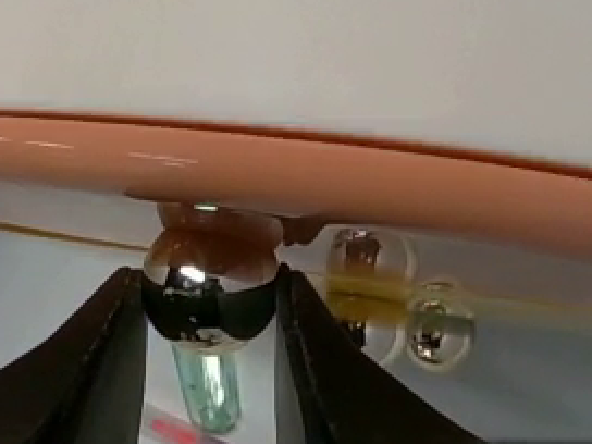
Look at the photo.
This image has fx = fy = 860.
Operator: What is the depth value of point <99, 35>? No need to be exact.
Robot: 4 inches
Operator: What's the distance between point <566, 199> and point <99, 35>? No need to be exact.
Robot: 2 inches
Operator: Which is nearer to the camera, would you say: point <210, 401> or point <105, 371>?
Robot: Point <105, 371>
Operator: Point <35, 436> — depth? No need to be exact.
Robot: 3 inches
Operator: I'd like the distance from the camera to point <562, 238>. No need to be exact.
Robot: 4 inches
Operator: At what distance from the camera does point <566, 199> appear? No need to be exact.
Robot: 4 inches
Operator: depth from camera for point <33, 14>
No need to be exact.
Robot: 4 inches
